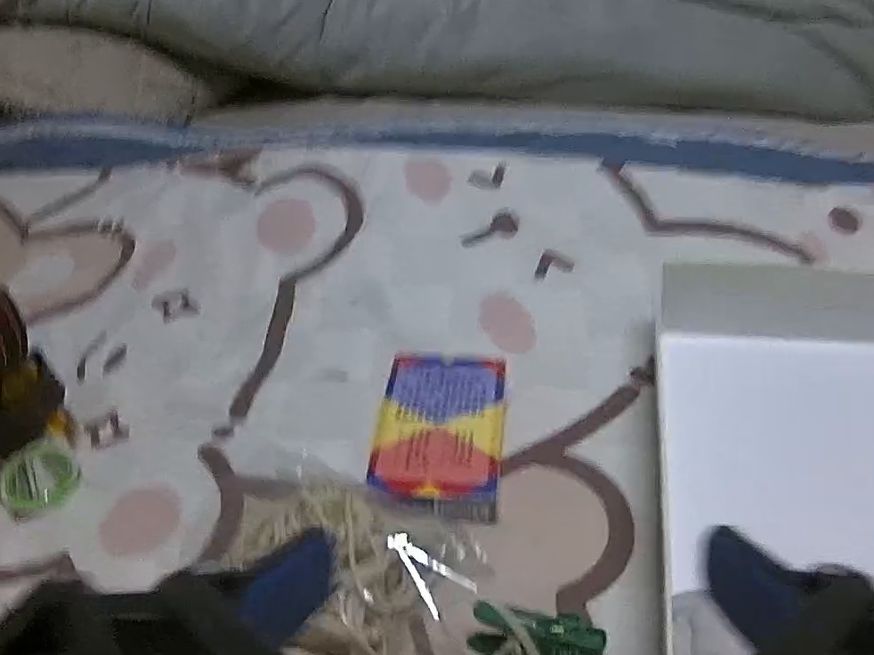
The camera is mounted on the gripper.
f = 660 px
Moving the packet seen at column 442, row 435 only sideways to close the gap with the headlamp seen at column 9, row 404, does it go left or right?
left
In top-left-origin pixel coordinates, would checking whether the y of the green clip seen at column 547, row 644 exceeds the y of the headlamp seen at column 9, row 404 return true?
yes
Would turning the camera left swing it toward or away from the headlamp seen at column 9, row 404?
toward
